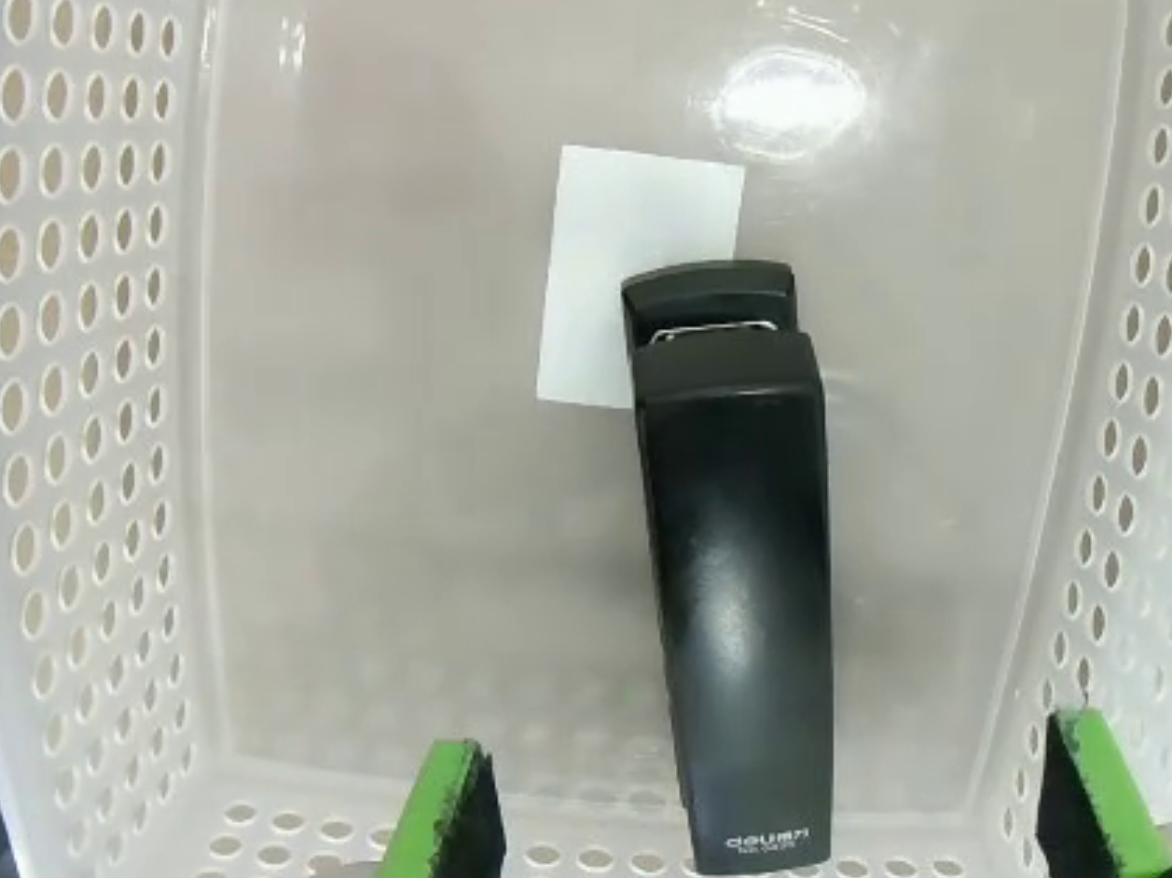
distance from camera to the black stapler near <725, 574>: 15.7 centimetres
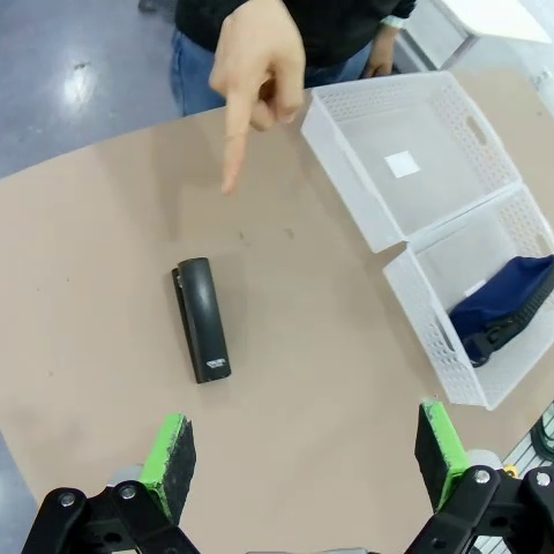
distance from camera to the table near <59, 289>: 37.0 centimetres
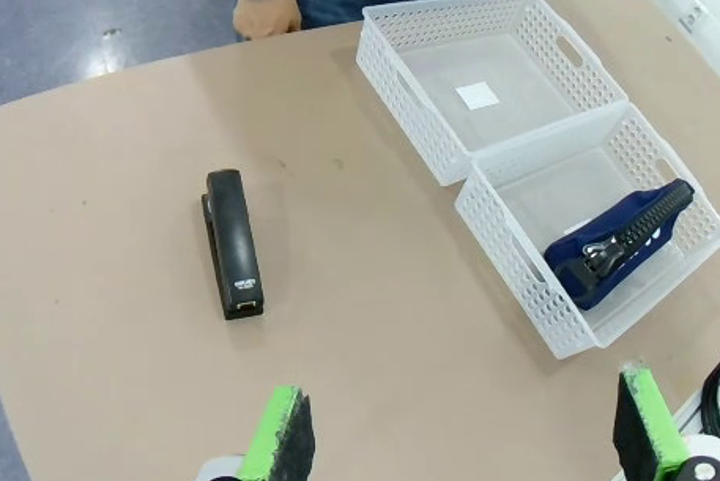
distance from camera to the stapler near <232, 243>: 42.0 centimetres
